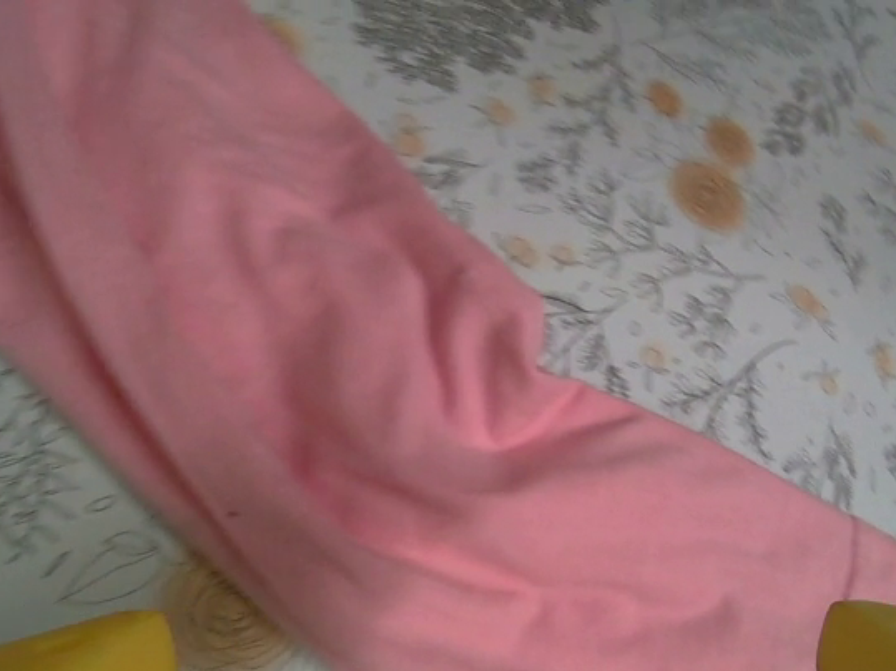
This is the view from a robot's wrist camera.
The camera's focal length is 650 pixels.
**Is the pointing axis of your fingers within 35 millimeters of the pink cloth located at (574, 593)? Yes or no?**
No.

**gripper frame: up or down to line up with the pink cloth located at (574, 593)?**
Down.

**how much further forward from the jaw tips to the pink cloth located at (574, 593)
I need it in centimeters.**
9.6 centimeters.

